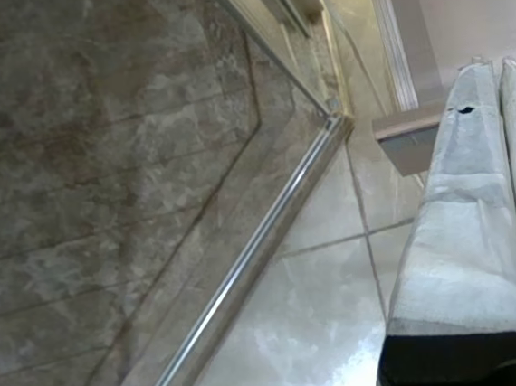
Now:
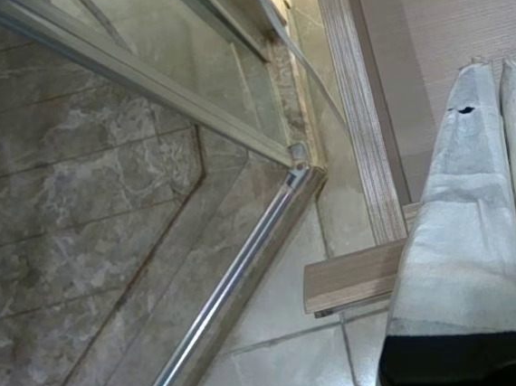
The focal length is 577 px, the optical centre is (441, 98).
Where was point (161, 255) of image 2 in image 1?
[229, 182]
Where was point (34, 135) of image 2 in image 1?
[128, 93]
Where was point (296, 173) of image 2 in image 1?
[332, 119]
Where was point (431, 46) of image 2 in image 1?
[436, 17]
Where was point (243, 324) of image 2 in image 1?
[291, 234]
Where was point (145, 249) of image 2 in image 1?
[217, 178]
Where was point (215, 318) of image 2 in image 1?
[272, 228]
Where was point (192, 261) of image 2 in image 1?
[253, 187]
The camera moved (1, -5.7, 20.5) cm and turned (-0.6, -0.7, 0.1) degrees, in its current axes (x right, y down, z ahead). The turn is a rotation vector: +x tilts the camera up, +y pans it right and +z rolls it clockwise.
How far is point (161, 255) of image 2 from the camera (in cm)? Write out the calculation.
Match in image 1: (229, 182)
Lens distortion: small
Corrected for the turn = (229, 182) rotated by (0.6, 0.7, -0.1) degrees = (237, 176)
Shift in y = 176 - 255 = -79 px
Pixels from centre = 176 - 98 = 78 px
Depth = (focal length * move down - pixels from centre * move ahead) / shift = (577 * (-5.7) - 78 * 20.5) / (-79) = (-3288.9 - 1599) / (-79) = -4887.9 / (-79) = 61.9 cm
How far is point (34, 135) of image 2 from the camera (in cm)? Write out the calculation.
Match in image 1: (128, 93)
Lens distortion: small
Corrected for the turn = (128, 93) rotated by (0.6, 0.7, -0.1) degrees = (137, 88)
Shift in x = 137 - 34 = 103 px
Pixels from centre = 137 - 441 = -304 px
Depth = (focal length * move right - pixels from centre * move ahead) / shift = (577 * 1 - (-304) * 20.5) / 103 = (577 - (-6232)) / 103 = 6809 / 103 = 66.1 cm
